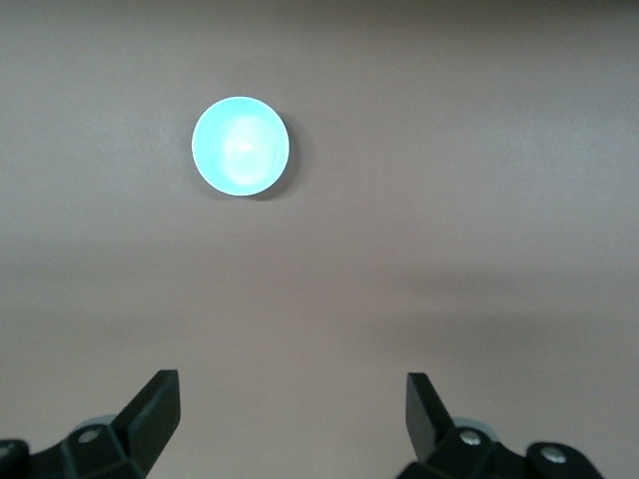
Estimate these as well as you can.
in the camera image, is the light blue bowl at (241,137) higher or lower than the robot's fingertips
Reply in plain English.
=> In the camera image, the light blue bowl at (241,137) appears higher than the robot's fingertips.
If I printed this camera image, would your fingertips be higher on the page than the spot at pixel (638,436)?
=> Yes.
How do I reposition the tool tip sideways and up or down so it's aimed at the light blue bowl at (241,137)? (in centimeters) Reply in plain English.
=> 9.2 centimeters to the left and 15.6 centimeters up to line up with the light blue bowl.
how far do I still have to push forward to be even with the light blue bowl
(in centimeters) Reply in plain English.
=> Roughly 36.6 centimeters ahead of the tips.
